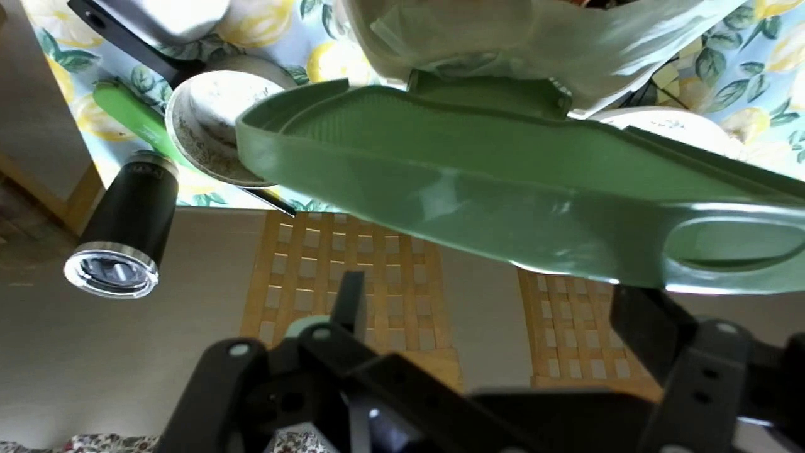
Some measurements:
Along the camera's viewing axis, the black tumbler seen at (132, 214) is 22 in out.
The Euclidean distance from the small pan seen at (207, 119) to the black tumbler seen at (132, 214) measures 6 in.
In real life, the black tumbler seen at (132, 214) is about 7 in long.
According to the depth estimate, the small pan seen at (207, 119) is 23 in from the camera.
